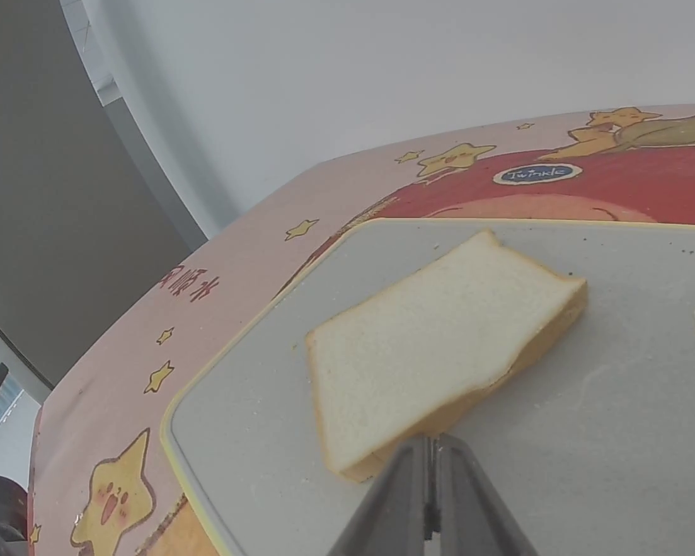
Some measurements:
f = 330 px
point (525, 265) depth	10.8 centimetres.
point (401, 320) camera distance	12.0 centimetres.
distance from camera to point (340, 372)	11.4 centimetres.
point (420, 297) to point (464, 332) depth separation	2.2 centimetres.
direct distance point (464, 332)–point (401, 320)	2.6 centimetres.
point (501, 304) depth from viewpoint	10.2 centimetres.
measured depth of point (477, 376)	8.7 centimetres.
